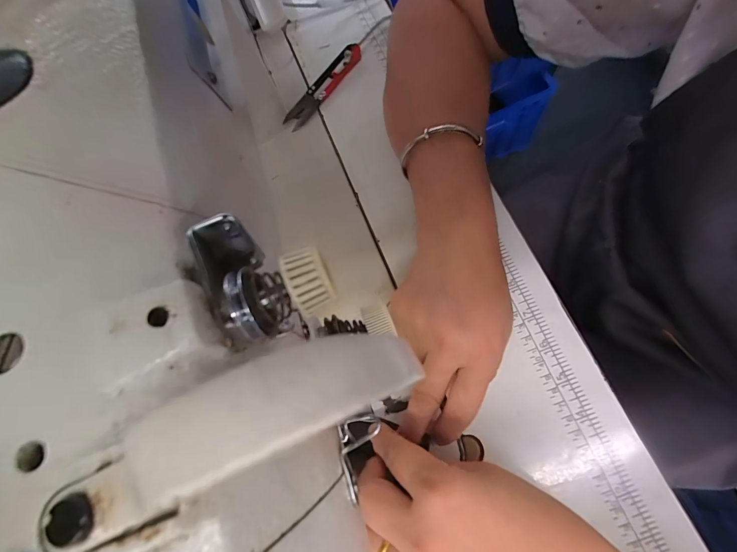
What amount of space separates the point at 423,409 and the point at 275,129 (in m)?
0.287

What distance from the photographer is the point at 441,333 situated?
216 mm

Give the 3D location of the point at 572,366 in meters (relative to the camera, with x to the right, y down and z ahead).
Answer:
(0.150, 0.067, 0.261)

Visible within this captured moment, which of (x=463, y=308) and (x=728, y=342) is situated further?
(x=728, y=342)

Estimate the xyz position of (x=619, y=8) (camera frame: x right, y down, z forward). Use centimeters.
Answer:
(16.3, -17.4, 23.0)

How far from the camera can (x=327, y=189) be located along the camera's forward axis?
0.335 m

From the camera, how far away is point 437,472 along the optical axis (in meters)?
0.184

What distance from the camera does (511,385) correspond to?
0.264 m

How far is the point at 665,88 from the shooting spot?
23.8 centimetres

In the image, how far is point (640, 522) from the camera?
229 mm

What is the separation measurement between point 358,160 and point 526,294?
212 millimetres

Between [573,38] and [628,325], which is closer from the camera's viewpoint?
[573,38]

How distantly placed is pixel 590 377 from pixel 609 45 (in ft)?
0.769

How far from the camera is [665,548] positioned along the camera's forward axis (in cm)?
22.4

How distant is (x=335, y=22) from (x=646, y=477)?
0.487m

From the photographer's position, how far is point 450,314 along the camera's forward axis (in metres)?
0.218

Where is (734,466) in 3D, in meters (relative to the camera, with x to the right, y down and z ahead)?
(0.382, 0.199, 0.370)

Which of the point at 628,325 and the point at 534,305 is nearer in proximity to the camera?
the point at 534,305

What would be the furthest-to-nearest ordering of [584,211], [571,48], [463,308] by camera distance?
[584,211] > [571,48] > [463,308]

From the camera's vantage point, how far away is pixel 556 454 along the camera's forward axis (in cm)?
24.7

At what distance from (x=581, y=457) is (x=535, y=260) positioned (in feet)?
0.469

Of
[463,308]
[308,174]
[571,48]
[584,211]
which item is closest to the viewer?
[463,308]

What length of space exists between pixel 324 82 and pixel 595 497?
1.342 ft
